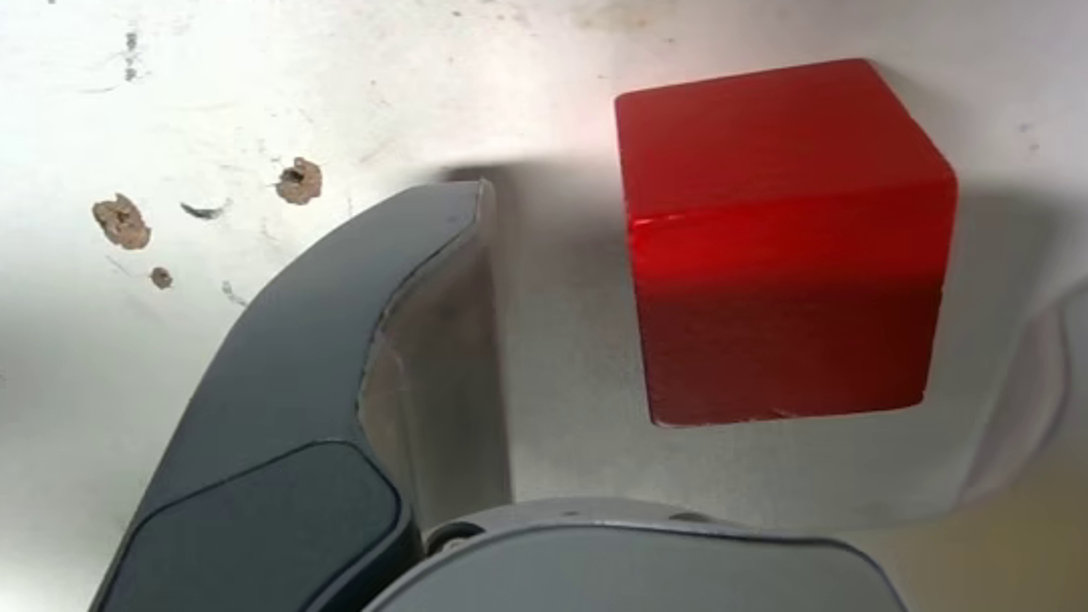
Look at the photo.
Estimate depth: the red cube at <794, 202>.
A: 33 millimetres B: 96 millimetres C: 165 millimetres D: 56 millimetres
=> B: 96 millimetres
To grasp the red cube at <794, 202>, what opening width is needed?
A: 39 millimetres B: 26 millimetres
=> A: 39 millimetres
